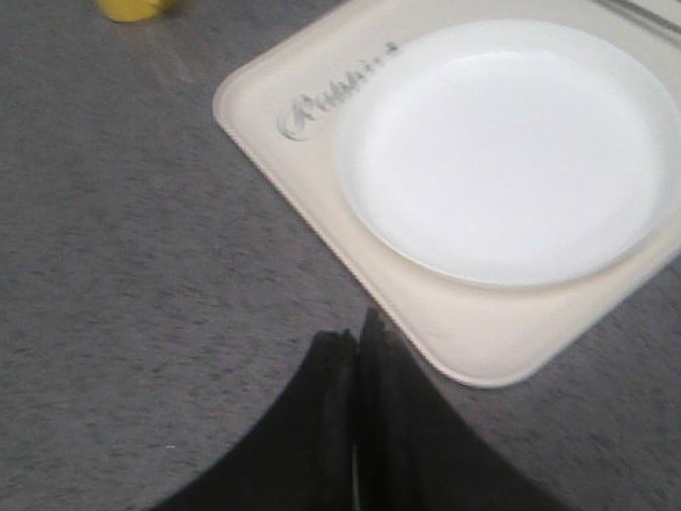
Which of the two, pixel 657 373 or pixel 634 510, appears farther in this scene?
pixel 657 373

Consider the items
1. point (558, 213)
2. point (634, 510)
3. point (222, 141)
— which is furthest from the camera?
point (222, 141)

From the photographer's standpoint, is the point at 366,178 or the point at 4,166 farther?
the point at 4,166

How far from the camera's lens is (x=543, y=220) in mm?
348

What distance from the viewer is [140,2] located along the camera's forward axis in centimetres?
50.0

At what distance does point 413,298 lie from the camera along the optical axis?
1.114 ft

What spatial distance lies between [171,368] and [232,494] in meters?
0.29

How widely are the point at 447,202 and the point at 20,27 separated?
392 mm

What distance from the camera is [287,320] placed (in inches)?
13.74

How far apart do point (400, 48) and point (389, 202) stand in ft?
0.44

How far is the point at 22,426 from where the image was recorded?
34.6 cm

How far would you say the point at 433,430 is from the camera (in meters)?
0.08

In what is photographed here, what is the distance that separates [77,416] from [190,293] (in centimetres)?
8.2

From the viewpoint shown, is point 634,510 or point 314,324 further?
point 314,324

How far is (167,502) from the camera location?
0.216ft

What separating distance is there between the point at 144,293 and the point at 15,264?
0.298 feet

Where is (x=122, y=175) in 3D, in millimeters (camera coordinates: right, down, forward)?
(-140, -51, 430)

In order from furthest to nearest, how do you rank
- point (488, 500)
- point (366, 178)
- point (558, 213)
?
1. point (366, 178)
2. point (558, 213)
3. point (488, 500)

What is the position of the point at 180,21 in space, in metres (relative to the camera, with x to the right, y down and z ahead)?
(-0.122, -0.179, 0.508)

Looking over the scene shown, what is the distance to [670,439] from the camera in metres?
0.28

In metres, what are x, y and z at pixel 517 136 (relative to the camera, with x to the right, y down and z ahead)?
(0.103, -0.069, 0.382)

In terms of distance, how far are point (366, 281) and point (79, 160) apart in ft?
0.75

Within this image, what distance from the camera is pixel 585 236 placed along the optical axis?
1.107ft
